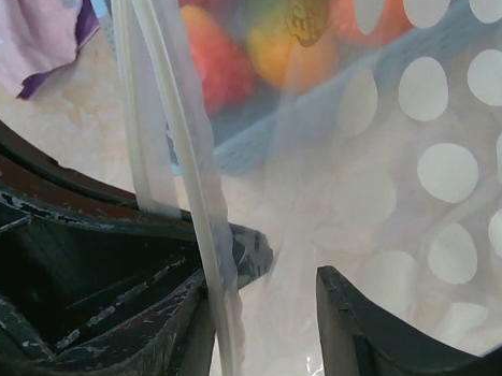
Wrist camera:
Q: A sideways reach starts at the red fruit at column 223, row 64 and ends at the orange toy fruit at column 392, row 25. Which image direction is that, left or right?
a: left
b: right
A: b
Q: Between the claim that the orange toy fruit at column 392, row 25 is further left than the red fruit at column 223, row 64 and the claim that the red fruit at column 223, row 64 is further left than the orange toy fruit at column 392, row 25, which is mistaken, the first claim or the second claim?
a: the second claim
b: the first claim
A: b
